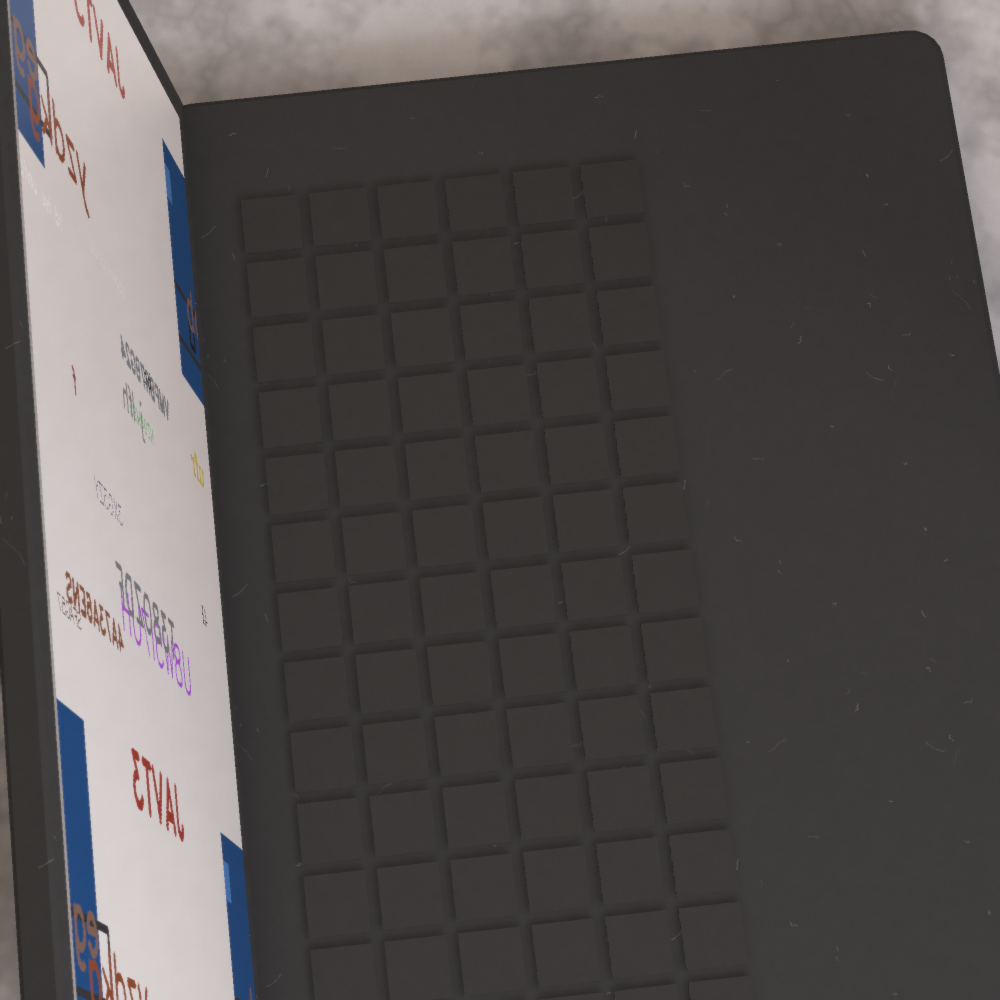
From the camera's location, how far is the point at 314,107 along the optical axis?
0.777 meters

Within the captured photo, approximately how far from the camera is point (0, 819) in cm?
72.9

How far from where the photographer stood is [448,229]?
0.766m

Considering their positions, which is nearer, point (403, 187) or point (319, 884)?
point (319, 884)

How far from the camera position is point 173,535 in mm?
674

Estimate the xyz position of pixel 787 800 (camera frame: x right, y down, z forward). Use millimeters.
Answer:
(75, 78, 719)

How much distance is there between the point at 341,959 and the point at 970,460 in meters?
0.215

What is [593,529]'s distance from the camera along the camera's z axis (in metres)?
0.740

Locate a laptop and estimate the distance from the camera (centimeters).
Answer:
[497,529], 74.0 centimeters

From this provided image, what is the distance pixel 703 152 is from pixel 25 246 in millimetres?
266

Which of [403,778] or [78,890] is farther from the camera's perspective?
[403,778]

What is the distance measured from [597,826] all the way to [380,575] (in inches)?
3.49

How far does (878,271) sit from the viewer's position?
76.3 cm

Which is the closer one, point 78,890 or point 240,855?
point 78,890

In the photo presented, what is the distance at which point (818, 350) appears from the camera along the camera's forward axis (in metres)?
0.756

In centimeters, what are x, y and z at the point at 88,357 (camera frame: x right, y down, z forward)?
(-9.0, -3.1, 60.5)

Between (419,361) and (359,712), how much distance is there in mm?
99

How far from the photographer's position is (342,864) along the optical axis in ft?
2.342
